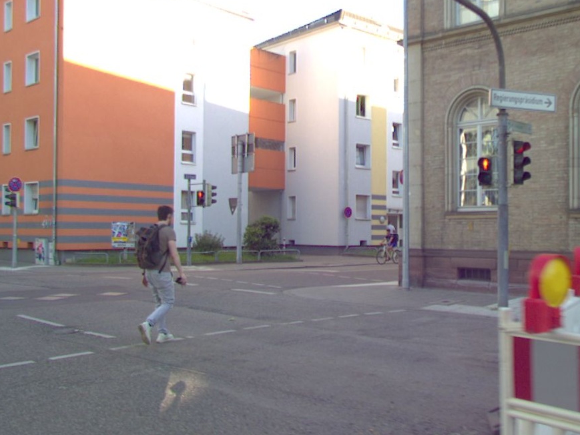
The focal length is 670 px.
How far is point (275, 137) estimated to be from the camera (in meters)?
38.4

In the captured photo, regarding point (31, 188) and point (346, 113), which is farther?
point (346, 113)

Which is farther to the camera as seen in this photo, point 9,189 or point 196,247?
point 9,189

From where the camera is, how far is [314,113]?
37.1 meters

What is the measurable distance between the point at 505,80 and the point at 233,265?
16074mm

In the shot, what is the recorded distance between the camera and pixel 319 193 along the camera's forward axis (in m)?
36.6

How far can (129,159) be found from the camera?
29822 mm

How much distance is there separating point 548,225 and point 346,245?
22.1 m

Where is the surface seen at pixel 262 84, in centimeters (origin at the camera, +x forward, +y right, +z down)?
(3777, -146, -732)

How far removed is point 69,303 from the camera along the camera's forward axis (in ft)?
44.3

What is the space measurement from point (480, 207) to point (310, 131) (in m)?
22.0

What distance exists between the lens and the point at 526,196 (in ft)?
46.4

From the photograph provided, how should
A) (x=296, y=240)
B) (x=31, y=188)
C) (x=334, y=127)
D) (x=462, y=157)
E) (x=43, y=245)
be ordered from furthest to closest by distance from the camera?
(x=296, y=240) → (x=334, y=127) → (x=31, y=188) → (x=43, y=245) → (x=462, y=157)

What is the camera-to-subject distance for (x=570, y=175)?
13436mm

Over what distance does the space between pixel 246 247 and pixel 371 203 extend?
9.77 m

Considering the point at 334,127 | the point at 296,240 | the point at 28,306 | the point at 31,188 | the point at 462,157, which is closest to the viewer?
the point at 28,306

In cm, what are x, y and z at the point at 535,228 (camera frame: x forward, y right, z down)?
(1398, 529, 22)

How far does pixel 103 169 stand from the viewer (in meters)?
28.9

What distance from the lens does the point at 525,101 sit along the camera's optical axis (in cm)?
1229

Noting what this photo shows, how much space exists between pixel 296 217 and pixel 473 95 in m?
23.7

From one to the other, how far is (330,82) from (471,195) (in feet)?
70.7

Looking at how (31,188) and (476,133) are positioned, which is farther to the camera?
(31,188)

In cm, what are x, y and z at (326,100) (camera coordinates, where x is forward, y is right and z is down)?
(3637, 208, -622)
